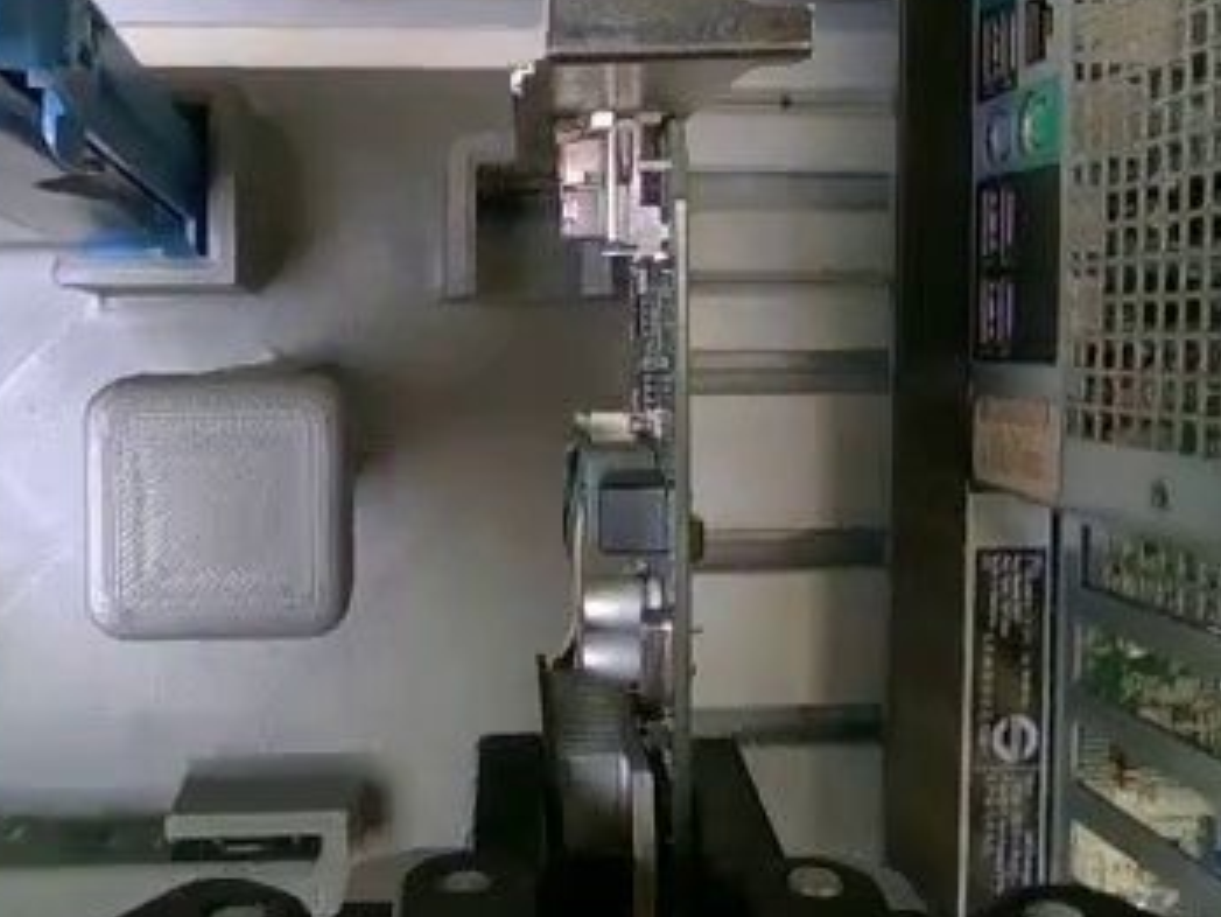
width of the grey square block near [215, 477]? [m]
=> About 0.028 meters.
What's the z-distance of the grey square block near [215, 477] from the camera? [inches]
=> It's about 5.9 inches away.
